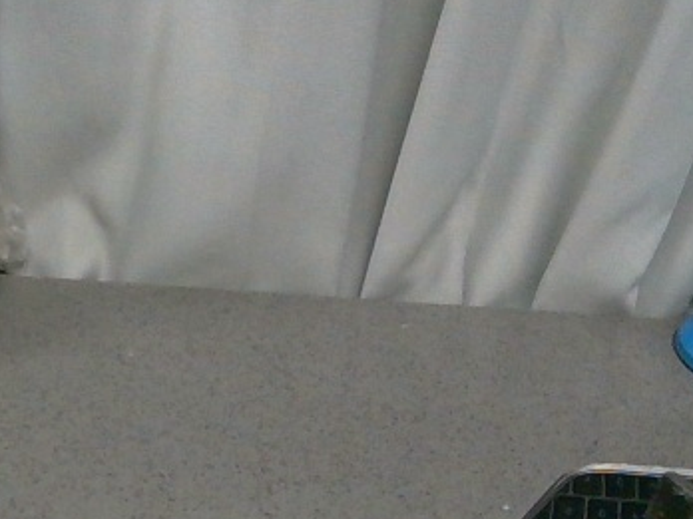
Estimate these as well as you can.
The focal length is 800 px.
how far away is pixel (275, 104) from the camera in this shot
A rough figure will do. Write numbers in words.
Sixty-three centimetres.
In this picture, how far from the camera is pixel (64, 177)? A rough figure will do. Write numbers in words.
Sixty-nine centimetres.
What's the distance to pixel (198, 279) from the camera position? A rough figure will do. Write numbers in words.
Seventy centimetres.
